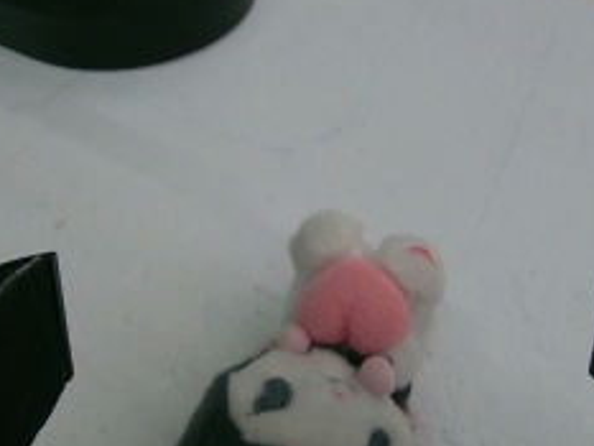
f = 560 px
Measured point to point, the surface at [562, 143] and the surface at [557, 77] are 5 centimetres apart.
Relative to the camera, the surface at [393, 360] sits at a depth of 14 centimetres.
The z-distance from the camera to the surface at [113, 70] is 28 centimetres.
The surface at [263, 133] is at a depth of 25 centimetres.
The nearer to the camera, of the surface at [562, 143] and the surface at [330, 273], is the surface at [330, 273].
